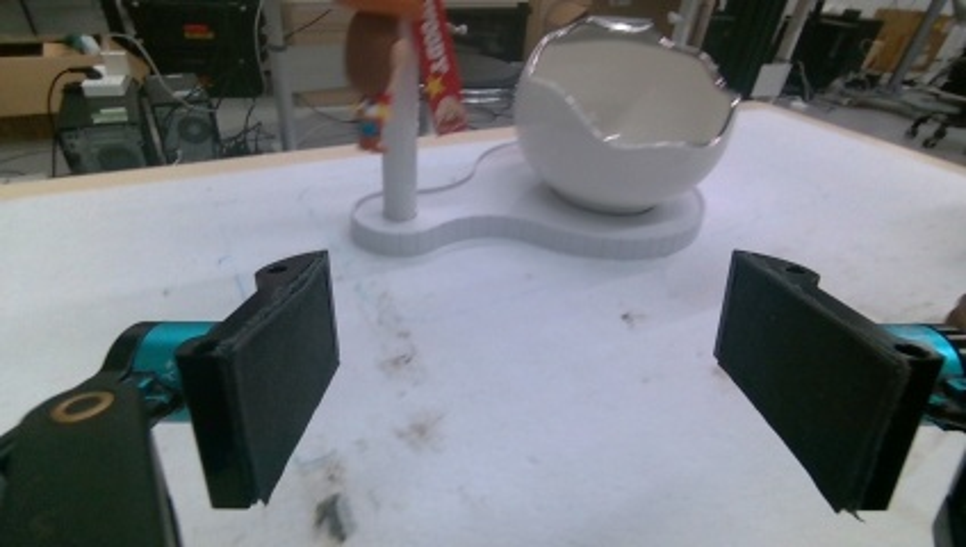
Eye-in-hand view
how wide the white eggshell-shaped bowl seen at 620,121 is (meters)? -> My estimate is 0.130 meters.
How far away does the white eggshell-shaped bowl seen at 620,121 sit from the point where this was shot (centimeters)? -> About 37.0 centimeters from the camera.
